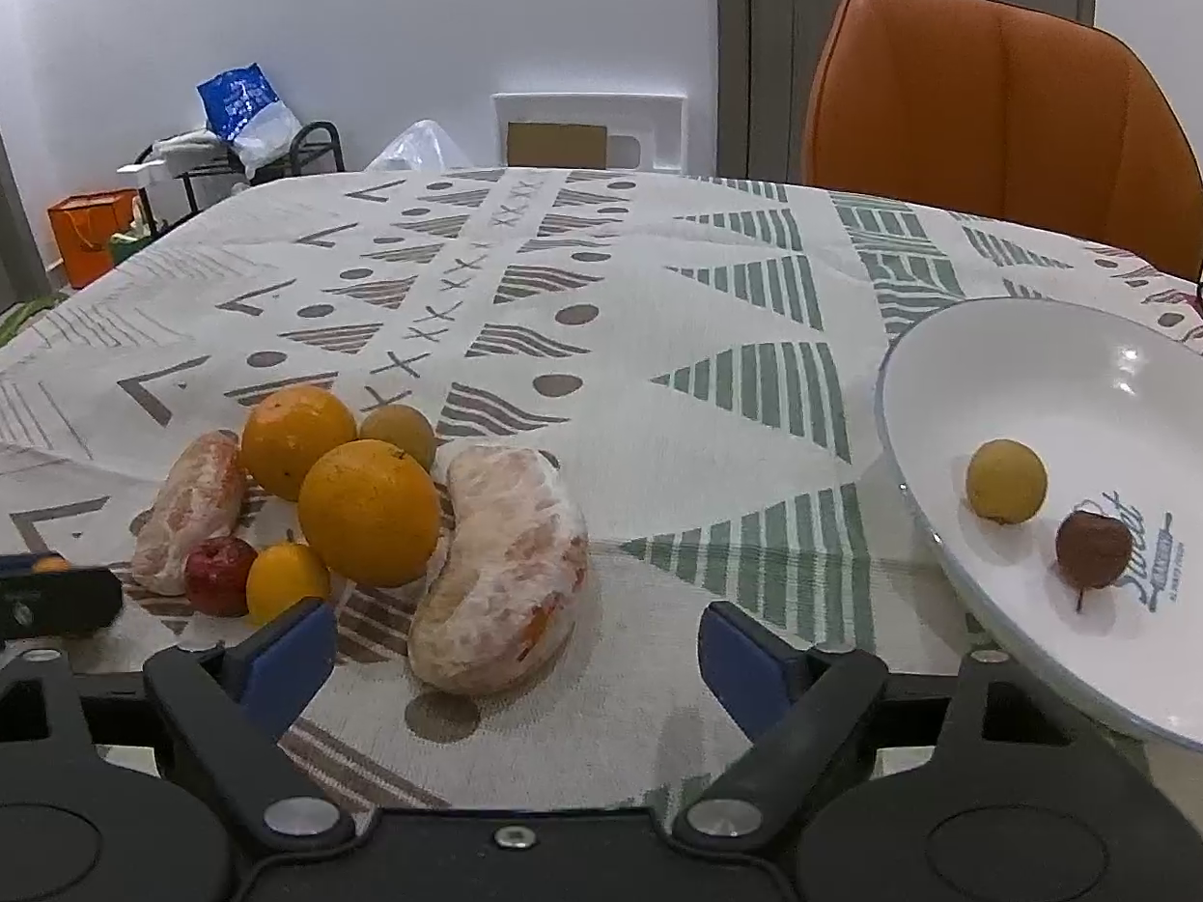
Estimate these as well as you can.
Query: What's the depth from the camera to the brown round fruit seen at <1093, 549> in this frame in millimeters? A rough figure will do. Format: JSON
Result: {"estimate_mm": 156}
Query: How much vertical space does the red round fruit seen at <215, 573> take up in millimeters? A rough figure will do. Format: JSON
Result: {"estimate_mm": 18}
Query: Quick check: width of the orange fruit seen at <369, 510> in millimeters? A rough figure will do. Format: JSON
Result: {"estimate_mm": 41}
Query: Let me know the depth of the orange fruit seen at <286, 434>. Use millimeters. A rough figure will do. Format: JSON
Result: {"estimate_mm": 222}
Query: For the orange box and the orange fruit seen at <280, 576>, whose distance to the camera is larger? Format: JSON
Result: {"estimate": "orange box"}
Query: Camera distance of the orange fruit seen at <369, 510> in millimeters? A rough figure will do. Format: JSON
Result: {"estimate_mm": 189}
